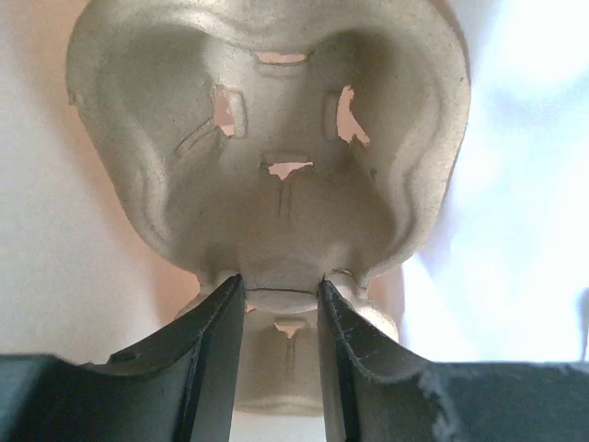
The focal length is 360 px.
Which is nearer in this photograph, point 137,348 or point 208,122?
point 137,348

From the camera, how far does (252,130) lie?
0.141 m

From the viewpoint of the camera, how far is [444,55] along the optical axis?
9.9 centimetres

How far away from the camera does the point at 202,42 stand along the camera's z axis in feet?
0.370

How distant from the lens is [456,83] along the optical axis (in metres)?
0.102

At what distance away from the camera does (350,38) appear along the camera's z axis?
111 millimetres

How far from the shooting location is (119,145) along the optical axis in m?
0.112

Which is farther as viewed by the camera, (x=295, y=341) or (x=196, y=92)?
(x=295, y=341)

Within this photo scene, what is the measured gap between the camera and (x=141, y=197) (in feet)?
0.399

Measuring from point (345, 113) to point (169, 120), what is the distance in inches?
2.55

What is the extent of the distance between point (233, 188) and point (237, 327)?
5.5 centimetres

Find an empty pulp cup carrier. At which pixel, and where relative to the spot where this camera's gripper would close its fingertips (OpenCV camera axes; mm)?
(267,138), offset (-5, -59, -4)

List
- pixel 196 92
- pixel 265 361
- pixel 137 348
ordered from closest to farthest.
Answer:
pixel 137 348 < pixel 196 92 < pixel 265 361

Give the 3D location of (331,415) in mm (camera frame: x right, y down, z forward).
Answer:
(8, 49, 92)

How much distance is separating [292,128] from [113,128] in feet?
0.210

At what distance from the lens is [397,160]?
120 mm

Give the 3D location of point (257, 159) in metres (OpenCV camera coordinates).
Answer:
(-0.018, -0.026, 0.148)

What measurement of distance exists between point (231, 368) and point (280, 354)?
0.138 feet
